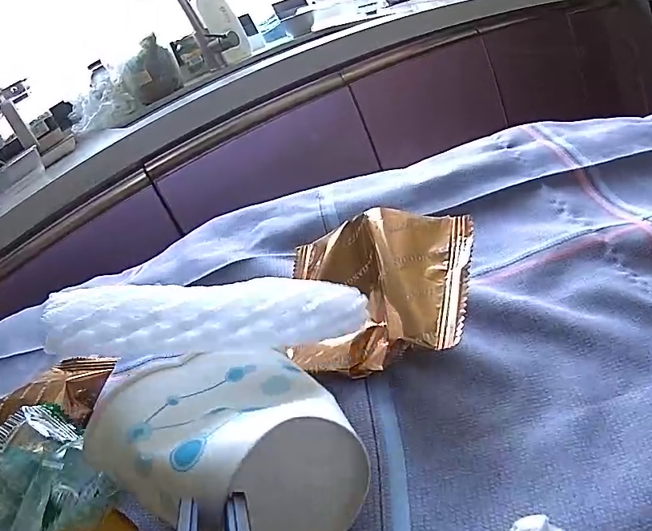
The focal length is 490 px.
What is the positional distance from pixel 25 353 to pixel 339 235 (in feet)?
0.87

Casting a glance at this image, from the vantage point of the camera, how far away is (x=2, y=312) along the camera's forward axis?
0.57 meters

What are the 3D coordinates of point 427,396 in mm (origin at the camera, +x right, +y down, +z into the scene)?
(40, 48, 182)

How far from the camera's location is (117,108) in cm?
103.3

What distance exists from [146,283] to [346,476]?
24.7 centimetres

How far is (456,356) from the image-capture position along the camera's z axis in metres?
0.19

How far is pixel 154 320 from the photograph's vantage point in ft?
0.51

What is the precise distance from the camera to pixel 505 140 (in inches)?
13.26

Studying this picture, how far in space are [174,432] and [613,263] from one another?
0.21 m

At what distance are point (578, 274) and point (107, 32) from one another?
1301mm

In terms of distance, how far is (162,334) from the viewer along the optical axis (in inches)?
6.01

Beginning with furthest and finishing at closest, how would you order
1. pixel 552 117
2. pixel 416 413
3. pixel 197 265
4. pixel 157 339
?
pixel 552 117 → pixel 197 265 → pixel 416 413 → pixel 157 339

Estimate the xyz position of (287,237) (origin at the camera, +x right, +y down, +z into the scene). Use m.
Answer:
(-0.024, -0.018, 0.315)

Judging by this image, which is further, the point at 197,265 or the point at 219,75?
the point at 219,75

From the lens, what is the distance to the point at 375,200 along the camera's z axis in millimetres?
318

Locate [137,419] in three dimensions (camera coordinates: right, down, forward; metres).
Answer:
(-0.056, 0.046, 0.134)

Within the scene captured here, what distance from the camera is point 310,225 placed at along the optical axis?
1.040 ft

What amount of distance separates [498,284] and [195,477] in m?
0.17

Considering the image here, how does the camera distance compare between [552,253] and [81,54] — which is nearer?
[552,253]

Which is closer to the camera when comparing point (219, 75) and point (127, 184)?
point (127, 184)

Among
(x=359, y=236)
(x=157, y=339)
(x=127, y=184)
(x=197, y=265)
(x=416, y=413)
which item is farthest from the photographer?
(x=127, y=184)

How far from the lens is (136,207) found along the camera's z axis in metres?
0.64

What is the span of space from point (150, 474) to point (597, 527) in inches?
5.28
